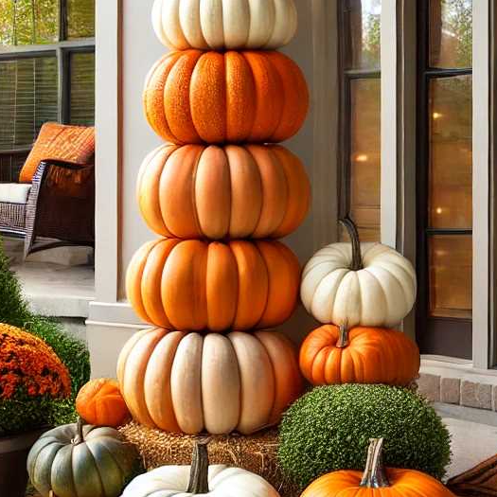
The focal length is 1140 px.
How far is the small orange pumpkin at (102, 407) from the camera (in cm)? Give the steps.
Edges: (74, 406), (127, 406)
Actual size ≈ 14.5 cm
Apparent size = 127 - 74 = 53 px
Distance from the camera = focal length · actual size / apparent size = 1140 · 14.5 / 53 = 311.9 cm
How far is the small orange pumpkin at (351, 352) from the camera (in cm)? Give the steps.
Edges: (298, 355), (419, 355)
Actual size ≈ 30.8 cm
Apparent size = 419 - 298 = 121 px
Distance from the camera = focal length · actual size / apparent size = 1140 · 30.8 / 121 = 290.2 cm
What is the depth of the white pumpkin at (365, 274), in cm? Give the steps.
Edges: (300, 278), (416, 277)
Actual size ≈ 30.0 cm
Apparent size = √((416 - 300)² + (278 - 277)²) = 116 px
Distance from the camera = focal length · actual size / apparent size = 1140 · 30.0 / 116 = 294.8 cm
